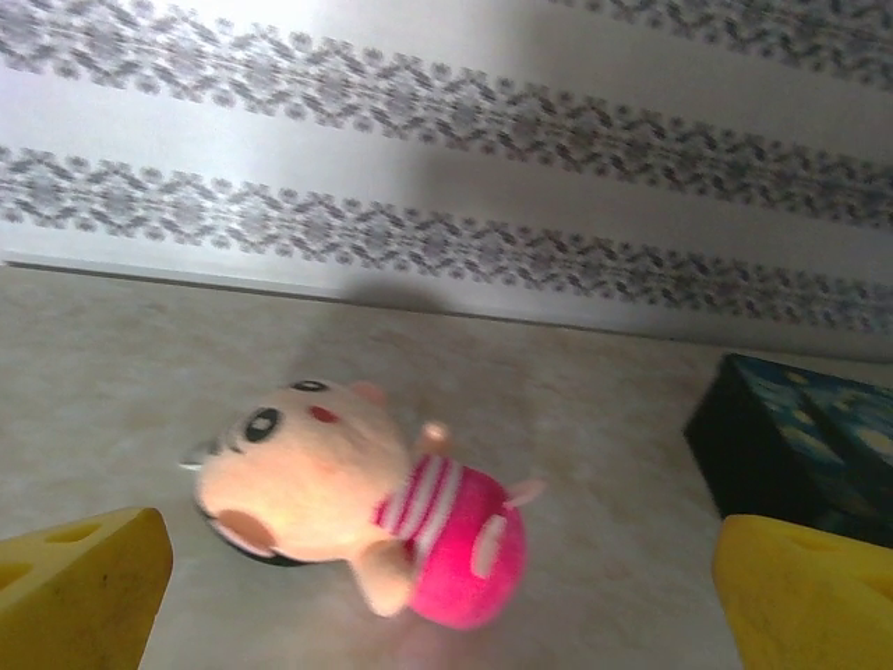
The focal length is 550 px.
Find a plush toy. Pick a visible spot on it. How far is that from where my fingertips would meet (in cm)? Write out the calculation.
Where the fingertips would meet: pixel (441, 540), depth ≈ 9.4 cm
Plush toy: pixel (314, 480), depth ≈ 26.4 cm
Forward = object depth − fingertip depth = 26.4 − 9.4 = 17.0 cm
Right of the fingertips ≈ -6.0 cm
Down from the fingertips ≈ 3.4 cm
Distance = √(forward² + right² + down²) = √(17.0² + (-6.0)² + 3.4²) = 18.3 cm
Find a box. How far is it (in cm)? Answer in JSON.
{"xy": [791, 443], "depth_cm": 37.0}
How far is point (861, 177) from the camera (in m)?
0.60
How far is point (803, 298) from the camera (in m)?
0.67
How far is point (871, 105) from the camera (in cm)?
55.4
